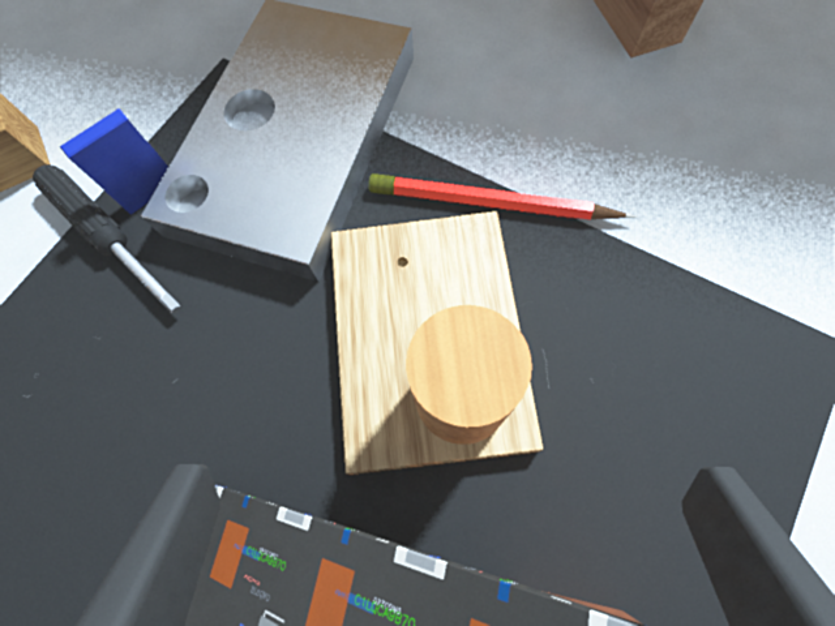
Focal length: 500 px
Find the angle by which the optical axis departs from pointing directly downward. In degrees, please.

20

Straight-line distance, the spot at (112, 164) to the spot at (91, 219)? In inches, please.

1.4

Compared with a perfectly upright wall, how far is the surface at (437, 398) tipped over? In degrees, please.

90

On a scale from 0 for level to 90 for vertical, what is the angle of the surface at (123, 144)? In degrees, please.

90

